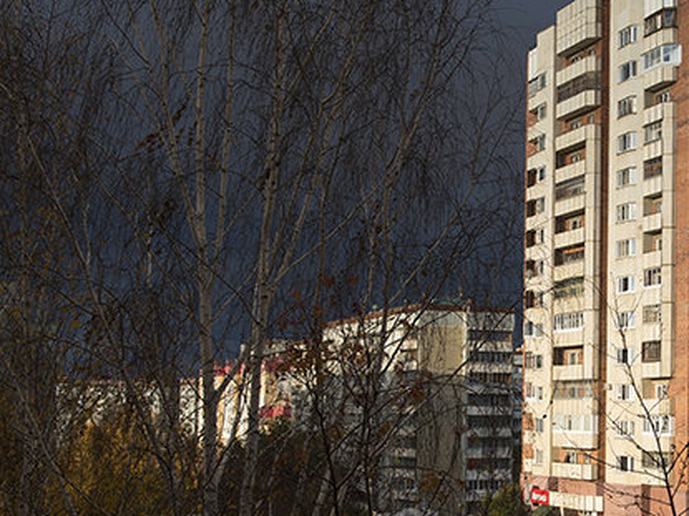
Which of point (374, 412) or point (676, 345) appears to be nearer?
point (374, 412)

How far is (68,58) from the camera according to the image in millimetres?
7480

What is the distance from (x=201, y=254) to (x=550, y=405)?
47844 mm

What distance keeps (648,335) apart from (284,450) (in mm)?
42385

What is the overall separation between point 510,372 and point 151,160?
8.71ft

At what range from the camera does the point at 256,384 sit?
21.0 ft

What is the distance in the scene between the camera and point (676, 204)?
4552cm

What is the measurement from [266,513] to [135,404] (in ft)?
3.33

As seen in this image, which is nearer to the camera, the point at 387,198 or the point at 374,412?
the point at 374,412

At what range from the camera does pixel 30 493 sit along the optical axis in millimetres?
8299

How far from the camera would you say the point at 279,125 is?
665 centimetres

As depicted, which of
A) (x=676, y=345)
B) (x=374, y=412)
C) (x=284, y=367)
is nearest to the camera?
(x=374, y=412)

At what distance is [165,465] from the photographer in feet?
19.1

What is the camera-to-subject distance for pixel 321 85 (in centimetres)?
678

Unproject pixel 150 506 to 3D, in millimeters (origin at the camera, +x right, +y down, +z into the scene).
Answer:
(-1462, 1947, 9369)

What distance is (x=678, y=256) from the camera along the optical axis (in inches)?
1782

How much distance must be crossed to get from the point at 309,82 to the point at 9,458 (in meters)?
4.36

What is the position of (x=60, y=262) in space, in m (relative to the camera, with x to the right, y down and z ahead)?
(-1.74, 0.04, 7.74)

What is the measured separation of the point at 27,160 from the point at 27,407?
1726 mm

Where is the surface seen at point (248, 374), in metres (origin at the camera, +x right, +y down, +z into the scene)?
(-0.50, 0.64, 6.45)

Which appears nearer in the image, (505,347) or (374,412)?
(374,412)

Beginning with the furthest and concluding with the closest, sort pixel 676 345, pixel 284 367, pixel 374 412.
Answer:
pixel 676 345, pixel 284 367, pixel 374 412

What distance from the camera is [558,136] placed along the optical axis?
2146 inches
